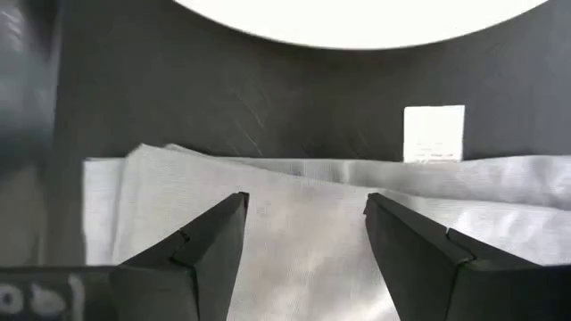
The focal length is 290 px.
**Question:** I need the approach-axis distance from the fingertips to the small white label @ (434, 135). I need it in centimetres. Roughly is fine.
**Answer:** 3 centimetres

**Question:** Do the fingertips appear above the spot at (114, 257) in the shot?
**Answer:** yes

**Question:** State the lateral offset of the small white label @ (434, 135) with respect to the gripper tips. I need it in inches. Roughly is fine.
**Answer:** right: 2 inches

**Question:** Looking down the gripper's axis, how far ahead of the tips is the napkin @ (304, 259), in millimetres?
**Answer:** 8 millimetres

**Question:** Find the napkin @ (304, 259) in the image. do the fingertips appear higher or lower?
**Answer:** higher

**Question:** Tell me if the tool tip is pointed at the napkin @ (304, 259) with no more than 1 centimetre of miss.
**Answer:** no

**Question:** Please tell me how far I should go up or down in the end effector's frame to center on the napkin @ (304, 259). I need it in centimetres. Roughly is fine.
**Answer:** down: 3 centimetres

